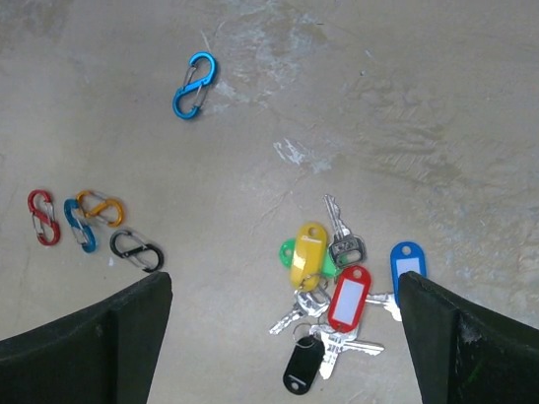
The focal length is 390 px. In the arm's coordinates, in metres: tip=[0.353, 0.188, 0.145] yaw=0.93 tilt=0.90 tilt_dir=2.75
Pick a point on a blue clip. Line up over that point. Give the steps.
Blue clip: at (204, 82)
Spot straight below the gripper: (339, 257)
Error right in the image ≈ -0.101 m
Error up in the image ≈ 0.130 m
Image right, in the arm's axes = (cos(yaw), sin(yaw)) = (cos(0.93), sin(0.93)) = (0.598, 0.802)
Image up, in the arm's axes = (-sin(yaw), cos(yaw)) = (-0.802, 0.598)
Move = error right · image right + error up · image up = -0.101 · (0.598, 0.802) + 0.130 · (-0.802, 0.598) = (-0.165, -0.003) m
Target = tip + move = (0.353, 0.188) + (-0.165, -0.003) = (0.188, 0.185) m
Distance to move = √((-0.165)² + (-0.003)²) = 0.165 m
Already lined up (within 0.02 m)? 0.165 ≥ 0.02, so no
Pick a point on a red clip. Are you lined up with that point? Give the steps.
Red clip: at (46, 217)
Spot straight below the gripper: (339, 257)
Error right in the image ≈ -0.265 m
Error up in the image ≈ 0.031 m
Image right, in the arm's axes = (cos(yaw), sin(yaw)) = (cos(0.93), sin(0.93)) = (0.598, 0.802)
Image up, in the arm's axes = (-sin(yaw), cos(yaw)) = (-0.802, 0.598)
Move = error right · image right + error up · image up = -0.265 · (0.598, 0.802) + 0.031 · (-0.802, 0.598) = (-0.183, -0.194) m
Target = tip + move = (0.353, 0.188) + (-0.183, -0.194) = (0.170, -0.006) m
Distance to move = √((-0.183)² + (-0.194)²) = 0.267 m
Lined up (within 0.02 m)? 0.267 ≥ 0.02, so no
